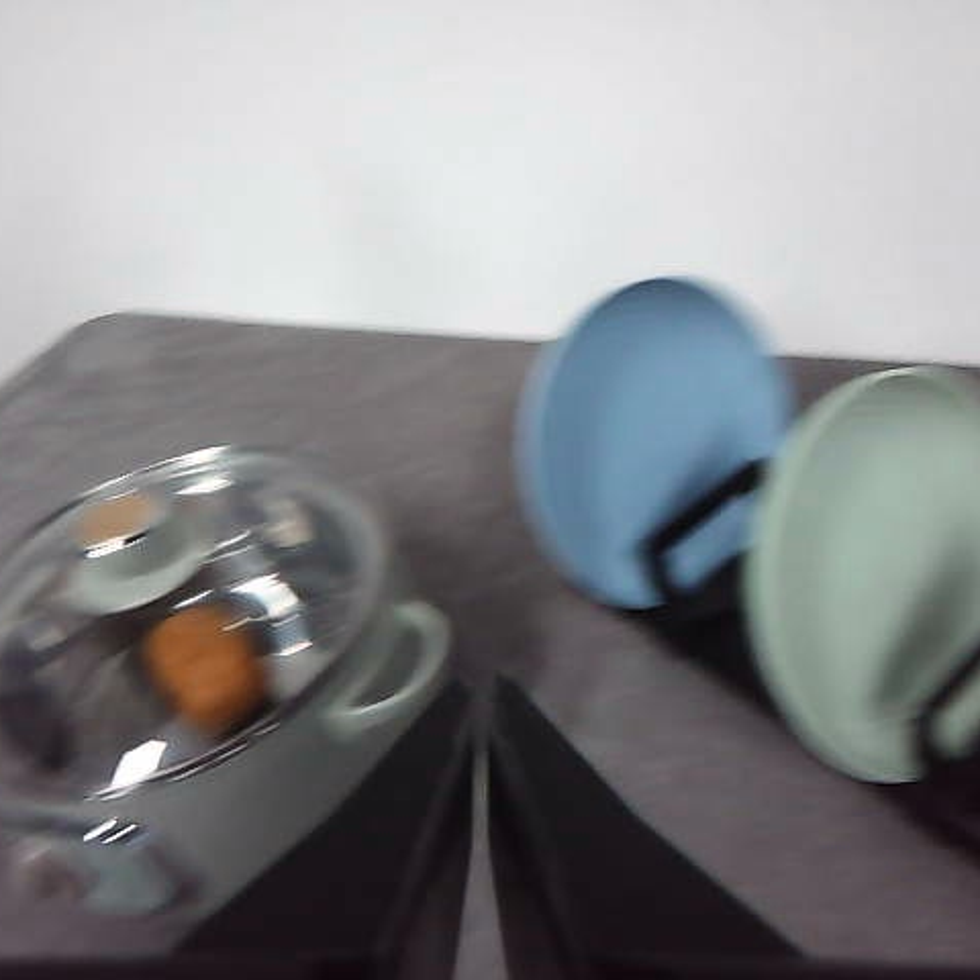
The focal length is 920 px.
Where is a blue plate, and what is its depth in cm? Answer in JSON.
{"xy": [660, 397], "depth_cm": 57.0}
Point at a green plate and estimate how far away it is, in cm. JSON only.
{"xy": [905, 515], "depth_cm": 48.2}
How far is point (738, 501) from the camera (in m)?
0.58
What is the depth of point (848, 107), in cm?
64.0
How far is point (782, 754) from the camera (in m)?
0.50
